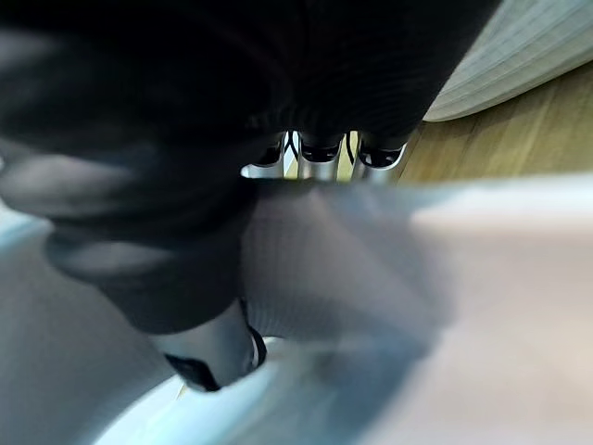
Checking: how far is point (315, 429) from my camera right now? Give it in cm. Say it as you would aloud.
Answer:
nine centimetres
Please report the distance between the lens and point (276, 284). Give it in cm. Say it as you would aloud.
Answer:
nine centimetres
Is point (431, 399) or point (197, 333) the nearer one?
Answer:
point (197, 333)
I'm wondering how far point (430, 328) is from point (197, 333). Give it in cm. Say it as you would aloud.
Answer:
eight centimetres
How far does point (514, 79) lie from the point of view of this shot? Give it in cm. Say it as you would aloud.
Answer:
ten centimetres
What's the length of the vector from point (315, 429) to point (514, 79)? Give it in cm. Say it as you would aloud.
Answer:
fifteen centimetres
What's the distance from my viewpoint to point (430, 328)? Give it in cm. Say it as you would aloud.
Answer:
ten centimetres
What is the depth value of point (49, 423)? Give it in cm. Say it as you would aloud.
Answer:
eight centimetres
